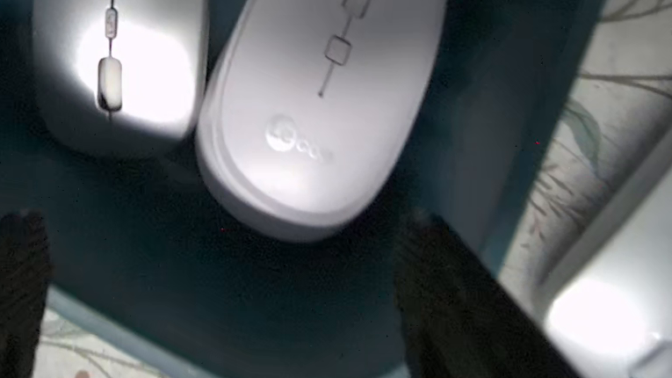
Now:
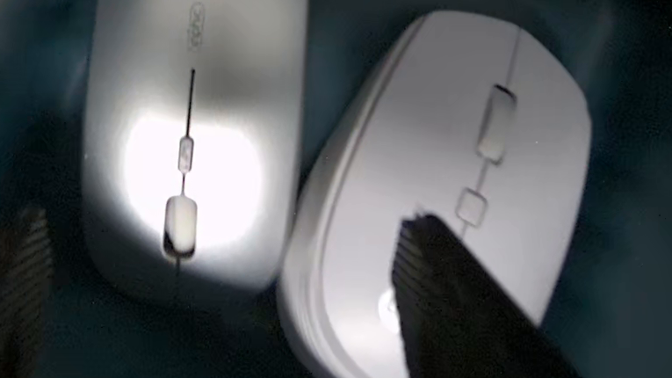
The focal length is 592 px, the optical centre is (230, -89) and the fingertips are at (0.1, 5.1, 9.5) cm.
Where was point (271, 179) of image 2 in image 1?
[182, 42]
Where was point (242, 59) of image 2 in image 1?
out of view
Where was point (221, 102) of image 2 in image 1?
out of view
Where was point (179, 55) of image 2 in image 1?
out of view
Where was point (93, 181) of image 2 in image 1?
[41, 57]
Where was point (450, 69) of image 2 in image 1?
out of view
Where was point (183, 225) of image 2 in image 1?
[112, 83]
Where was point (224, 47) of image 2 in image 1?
out of view
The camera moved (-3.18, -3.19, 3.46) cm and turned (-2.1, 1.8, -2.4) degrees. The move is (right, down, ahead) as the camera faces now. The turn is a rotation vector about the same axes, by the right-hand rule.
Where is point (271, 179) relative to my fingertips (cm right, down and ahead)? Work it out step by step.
Match in image 1: (182, 42)
Lens distortion: small
Corrected for the turn = (182, 42) rotated by (2.1, -1.8, 2.4) degrees = (159, 17)
Shift in y = 17 - 179 = -162 px
Pixels from centre = 17 - (-89) = 106 px
Depth = (focal length * move down - pixels from centre * move ahead) / shift = (592 * (-3.19) - 106 * 3.46) / (-162) = (-1888.48 - 366.76) / (-162) = -2255.24 / (-162) = 13.9 cm
Right of the camera ≈ 1.0 cm
Down from the camera ≈ 5.9 cm
Offset = (right, down, depth) - fingertips = (1.0, 5.9, 13.9) - (0.1, 5.1, 9.5) = (0.9, 0.8, 4.4) cm
Between the fingers? no
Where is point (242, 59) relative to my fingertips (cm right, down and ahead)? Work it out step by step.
Match in image 1: out of view, so can't triangulate
Depth by eye ≈ 14.8 cm
Right of the camera ≈ 0.3 cm
Down from the camera ≈ 3.4 cm
Offset = (right, down, depth) - fingertips = (0.3, 3.4, 14.8) - (0.1, 5.1, 9.5) = (0.2, -1.7, 5.3) cm
Between the fingers? no
